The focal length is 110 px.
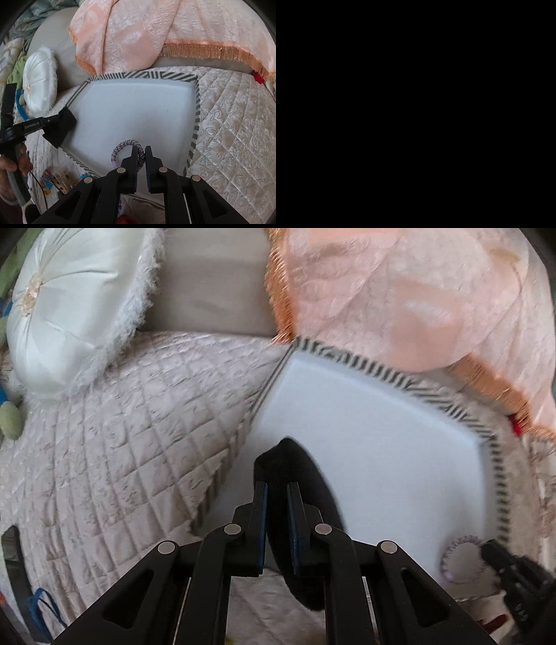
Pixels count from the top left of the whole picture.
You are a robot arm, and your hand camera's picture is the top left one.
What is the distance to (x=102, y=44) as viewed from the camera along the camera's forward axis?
0.830 ft

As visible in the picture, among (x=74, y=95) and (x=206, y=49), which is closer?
(x=206, y=49)

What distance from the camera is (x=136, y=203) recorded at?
11.6 cm

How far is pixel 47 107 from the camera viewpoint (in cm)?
36.0

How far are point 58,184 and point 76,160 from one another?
2.67 inches

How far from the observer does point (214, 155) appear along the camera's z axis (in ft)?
0.405

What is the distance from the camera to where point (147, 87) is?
0.780ft

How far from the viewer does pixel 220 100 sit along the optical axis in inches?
6.65

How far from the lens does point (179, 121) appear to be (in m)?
0.169

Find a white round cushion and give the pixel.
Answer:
(40,86)

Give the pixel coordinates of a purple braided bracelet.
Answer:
(126, 142)

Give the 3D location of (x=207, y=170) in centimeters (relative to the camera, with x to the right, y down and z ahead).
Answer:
(9.7, 6.8, 11.6)

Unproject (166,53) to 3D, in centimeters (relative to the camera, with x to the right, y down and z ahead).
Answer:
(7.6, -19.1, 24.5)

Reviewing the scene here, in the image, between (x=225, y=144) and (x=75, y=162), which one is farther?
(x=75, y=162)

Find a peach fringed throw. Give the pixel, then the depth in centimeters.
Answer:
(138,34), 21.0 centimeters

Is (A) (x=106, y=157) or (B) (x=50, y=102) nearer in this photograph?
(A) (x=106, y=157)

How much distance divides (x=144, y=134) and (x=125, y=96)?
0.113m

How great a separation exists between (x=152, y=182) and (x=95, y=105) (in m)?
0.243

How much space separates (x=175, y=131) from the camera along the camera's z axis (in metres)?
0.162
